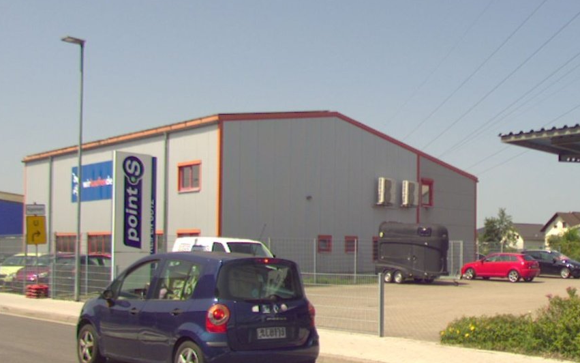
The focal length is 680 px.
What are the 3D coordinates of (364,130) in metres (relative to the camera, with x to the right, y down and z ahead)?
(4.23, -2.70, 37.52)

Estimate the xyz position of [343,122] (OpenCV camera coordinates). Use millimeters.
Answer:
(2981, -3048, 36585)

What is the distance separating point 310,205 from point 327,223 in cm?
148

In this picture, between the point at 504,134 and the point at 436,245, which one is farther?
the point at 436,245

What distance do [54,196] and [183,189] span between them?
1428 cm

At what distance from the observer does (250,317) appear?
266 inches

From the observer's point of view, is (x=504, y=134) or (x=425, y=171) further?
(x=425, y=171)

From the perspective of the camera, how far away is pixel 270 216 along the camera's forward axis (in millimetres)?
33038

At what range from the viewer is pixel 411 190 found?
38.7 m

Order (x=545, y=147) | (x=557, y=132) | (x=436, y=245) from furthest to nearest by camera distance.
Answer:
(x=436, y=245)
(x=545, y=147)
(x=557, y=132)

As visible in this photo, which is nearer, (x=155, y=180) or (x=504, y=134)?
(x=504, y=134)

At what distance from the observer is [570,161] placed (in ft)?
50.9

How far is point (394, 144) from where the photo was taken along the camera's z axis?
128ft

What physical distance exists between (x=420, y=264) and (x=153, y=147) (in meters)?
14.9

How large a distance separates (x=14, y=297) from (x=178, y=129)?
1194 centimetres

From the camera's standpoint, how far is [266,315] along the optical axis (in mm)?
6628

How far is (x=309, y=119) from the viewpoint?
35033 millimetres

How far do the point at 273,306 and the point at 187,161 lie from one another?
27.4 meters

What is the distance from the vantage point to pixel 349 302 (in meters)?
7.43

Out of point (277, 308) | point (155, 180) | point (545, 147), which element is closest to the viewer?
point (277, 308)

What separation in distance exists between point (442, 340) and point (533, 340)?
71.8 inches

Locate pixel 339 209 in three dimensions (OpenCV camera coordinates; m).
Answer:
(2.68, 1.43, 35.94)

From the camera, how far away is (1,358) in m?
10.4
